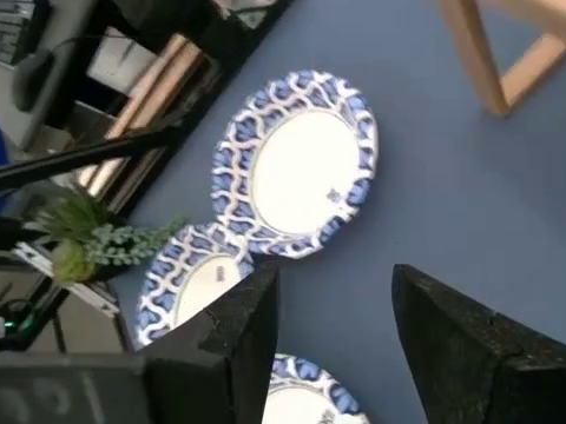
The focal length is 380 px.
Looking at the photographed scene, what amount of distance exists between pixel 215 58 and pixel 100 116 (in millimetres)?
286

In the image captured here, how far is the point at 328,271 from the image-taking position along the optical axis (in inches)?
13.40

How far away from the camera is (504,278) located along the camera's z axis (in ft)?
0.834

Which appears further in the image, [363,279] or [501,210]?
[363,279]

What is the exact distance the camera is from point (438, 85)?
1.038 feet

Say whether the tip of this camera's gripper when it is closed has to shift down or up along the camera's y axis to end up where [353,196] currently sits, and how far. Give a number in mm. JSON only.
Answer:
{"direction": "up", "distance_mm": 32}

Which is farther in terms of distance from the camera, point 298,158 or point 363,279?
point 298,158

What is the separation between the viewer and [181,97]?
51.2 centimetres

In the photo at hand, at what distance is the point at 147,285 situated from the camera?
16.95 inches

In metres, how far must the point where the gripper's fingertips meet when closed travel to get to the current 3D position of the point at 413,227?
0.214

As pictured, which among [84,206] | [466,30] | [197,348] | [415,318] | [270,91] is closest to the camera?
[197,348]

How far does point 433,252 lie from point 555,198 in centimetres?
8.9

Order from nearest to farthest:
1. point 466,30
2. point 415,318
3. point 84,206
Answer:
point 415,318, point 466,30, point 84,206

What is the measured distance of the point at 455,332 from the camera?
0.225 ft

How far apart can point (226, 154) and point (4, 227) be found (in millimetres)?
313

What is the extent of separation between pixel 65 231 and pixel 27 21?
531mm

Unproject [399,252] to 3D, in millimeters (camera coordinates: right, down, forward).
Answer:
(95, 33, 304)

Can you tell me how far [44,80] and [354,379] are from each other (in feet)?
2.394

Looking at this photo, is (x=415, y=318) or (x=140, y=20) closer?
(x=415, y=318)

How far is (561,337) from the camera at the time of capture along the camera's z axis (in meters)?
0.227

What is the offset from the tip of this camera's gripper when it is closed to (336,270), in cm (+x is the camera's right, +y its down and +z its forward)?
(3.2, 3.3, 22.7)

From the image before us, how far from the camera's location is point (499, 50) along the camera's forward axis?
0.291 metres

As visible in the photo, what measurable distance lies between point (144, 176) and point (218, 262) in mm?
199

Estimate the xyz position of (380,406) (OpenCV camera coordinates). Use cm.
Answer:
(7.5, 14.9, 28.4)

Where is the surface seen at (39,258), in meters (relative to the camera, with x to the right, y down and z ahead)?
(-0.319, 0.061, 0.509)

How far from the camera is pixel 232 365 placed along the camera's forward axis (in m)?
0.062

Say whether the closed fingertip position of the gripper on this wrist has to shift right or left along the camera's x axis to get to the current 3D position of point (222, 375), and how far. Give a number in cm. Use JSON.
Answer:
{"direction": "left", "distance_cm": 2.5}
